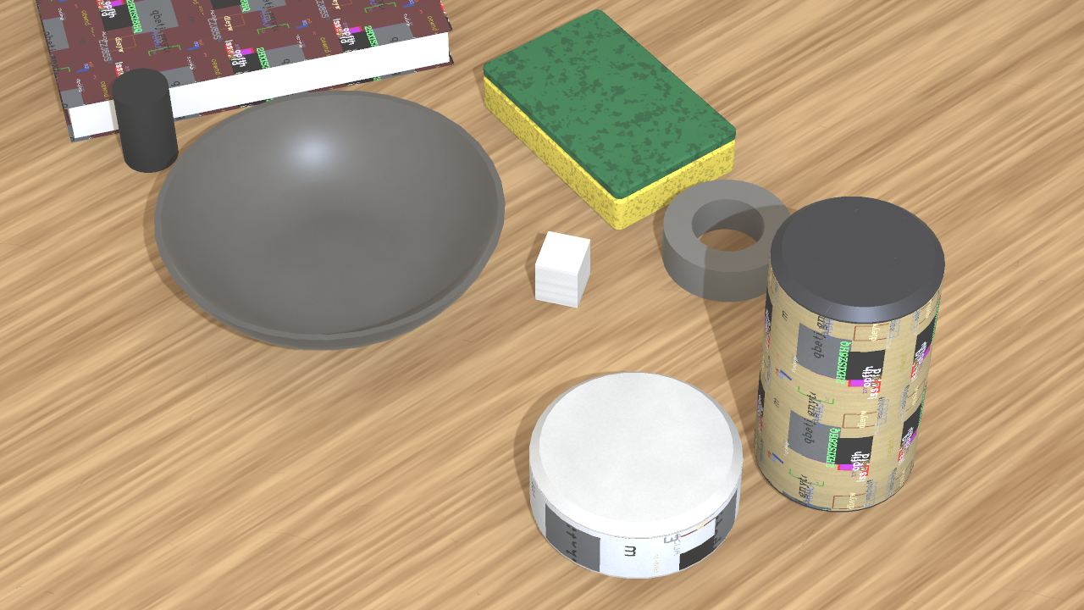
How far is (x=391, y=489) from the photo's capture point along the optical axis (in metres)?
1.042

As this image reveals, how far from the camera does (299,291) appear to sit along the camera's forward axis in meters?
1.111

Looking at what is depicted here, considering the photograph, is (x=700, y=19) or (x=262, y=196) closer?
(x=262, y=196)

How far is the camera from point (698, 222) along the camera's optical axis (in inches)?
44.47

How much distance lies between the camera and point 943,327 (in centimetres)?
110.0

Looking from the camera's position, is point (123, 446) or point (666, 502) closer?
point (666, 502)

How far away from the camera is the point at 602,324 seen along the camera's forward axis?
3.619 ft

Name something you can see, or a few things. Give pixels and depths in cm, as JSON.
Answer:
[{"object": "can", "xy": [846, 352], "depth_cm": 95.6}]

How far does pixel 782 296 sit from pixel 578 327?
0.532 feet

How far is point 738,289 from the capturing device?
3.627 feet

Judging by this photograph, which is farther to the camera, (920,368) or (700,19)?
(700,19)

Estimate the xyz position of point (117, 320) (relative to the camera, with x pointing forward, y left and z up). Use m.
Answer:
(1.106, 0.184, -0.007)

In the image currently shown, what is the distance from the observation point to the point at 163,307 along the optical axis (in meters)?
1.111

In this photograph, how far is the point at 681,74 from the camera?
1.211 meters

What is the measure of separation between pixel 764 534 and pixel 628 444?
67mm

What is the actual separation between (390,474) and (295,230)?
144 millimetres

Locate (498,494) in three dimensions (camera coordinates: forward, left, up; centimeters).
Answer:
(104.0, 1.8, -7.7)

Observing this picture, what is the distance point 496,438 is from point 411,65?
0.231 meters
